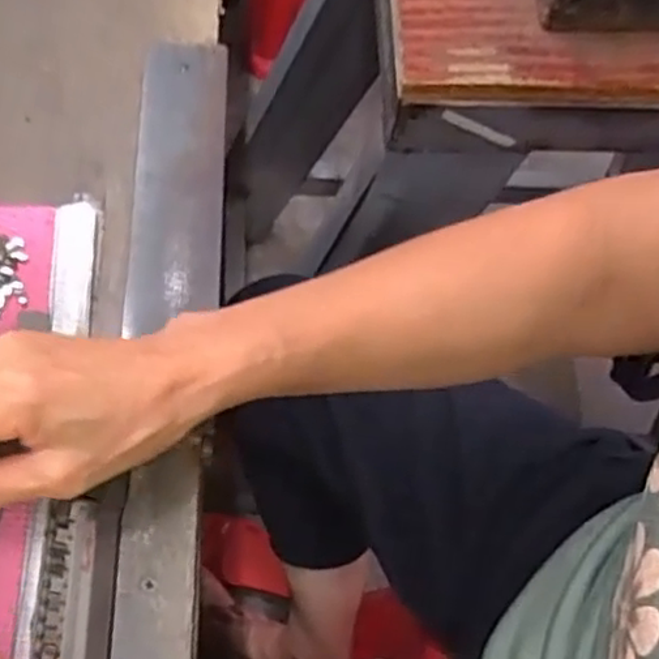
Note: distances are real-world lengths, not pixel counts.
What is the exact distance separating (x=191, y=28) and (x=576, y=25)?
0.832 feet

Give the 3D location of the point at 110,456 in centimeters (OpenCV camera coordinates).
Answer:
(-9.0, 5.2, 32.2)

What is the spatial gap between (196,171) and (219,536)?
0.658m

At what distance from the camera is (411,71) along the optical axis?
56.8 centimetres

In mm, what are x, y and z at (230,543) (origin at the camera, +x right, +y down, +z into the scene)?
(-129, 274, 1023)

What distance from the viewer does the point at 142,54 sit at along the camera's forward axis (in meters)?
0.501

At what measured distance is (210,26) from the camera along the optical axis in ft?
1.718

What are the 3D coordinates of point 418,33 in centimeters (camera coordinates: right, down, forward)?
(5.2, -19.2, 58.9)

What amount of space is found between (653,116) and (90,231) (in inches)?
15.33

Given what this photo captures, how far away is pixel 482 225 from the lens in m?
0.406

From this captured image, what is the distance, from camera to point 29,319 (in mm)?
400

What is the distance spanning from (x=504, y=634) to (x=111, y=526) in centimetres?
23.2

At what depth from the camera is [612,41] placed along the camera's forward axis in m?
0.606

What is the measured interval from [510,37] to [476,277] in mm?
276

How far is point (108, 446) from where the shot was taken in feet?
1.048

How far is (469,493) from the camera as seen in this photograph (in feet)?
1.931

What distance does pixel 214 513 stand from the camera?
1064 mm
